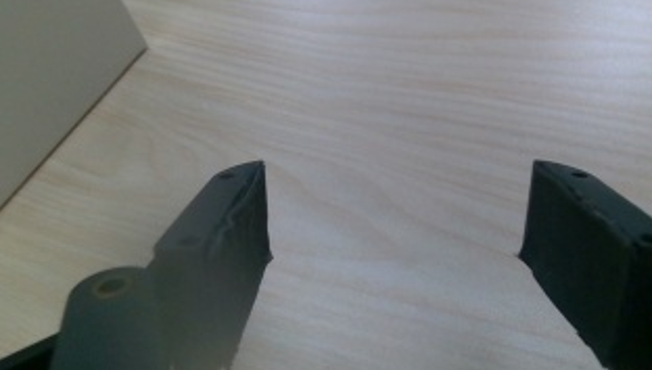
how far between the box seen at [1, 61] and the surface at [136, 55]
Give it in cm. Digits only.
6.7
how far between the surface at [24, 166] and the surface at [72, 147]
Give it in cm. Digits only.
2.0
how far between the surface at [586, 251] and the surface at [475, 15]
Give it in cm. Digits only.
17.8
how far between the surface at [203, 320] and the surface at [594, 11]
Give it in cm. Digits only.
23.0
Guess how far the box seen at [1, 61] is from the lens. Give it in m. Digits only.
0.180
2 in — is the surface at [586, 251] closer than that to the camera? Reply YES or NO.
NO
